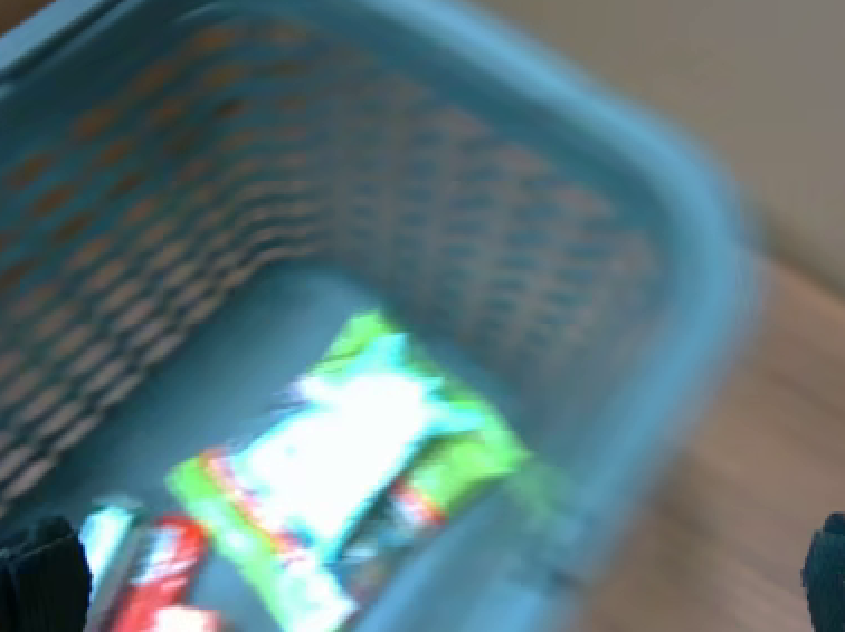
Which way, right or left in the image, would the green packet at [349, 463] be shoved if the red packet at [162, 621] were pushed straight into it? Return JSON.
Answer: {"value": "right"}
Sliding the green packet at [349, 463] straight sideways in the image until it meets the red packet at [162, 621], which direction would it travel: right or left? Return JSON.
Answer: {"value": "left"}
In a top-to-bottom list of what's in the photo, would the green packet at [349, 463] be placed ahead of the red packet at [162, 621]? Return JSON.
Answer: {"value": "yes"}
